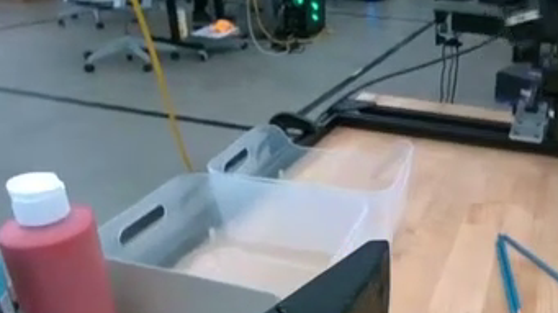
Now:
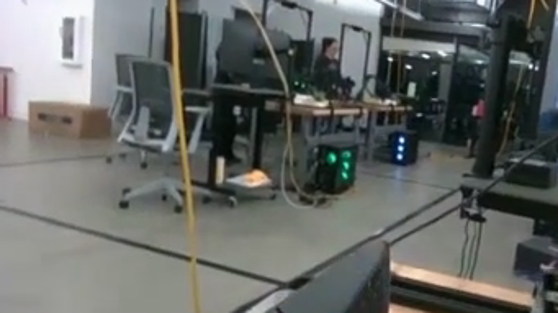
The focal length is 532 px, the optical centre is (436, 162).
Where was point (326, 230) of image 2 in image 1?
[303, 75]
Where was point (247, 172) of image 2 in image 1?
[212, 23]
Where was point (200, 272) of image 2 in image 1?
[182, 127]
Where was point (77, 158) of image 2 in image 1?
[25, 24]
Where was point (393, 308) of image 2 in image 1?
[375, 136]
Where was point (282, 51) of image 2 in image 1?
out of view
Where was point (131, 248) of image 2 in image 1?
[108, 111]
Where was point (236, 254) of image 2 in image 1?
[216, 108]
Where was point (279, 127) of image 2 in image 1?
out of view
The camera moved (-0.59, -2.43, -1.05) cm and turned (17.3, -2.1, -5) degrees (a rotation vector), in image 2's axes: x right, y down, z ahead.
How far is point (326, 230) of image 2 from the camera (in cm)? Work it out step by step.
Match in image 1: (303, 75)
Lens distortion: small
Corrected for the turn = (303, 75) rotated by (-17.3, 2.1, 5) degrees = (325, 226)
Shift in y = 226 − 230 = -4 px, too small to triangulate
Estimated depth ≈ 415.5 cm
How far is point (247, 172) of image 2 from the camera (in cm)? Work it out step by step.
Match in image 1: (212, 23)
Lens distortion: small
Corrected for the turn = (212, 23) rotated by (-17.3, 2.1, 5) degrees = (248, 170)
Shift in y = 170 − 172 = -2 px, too small to triangulate
Estimated depth ≈ 492.2 cm
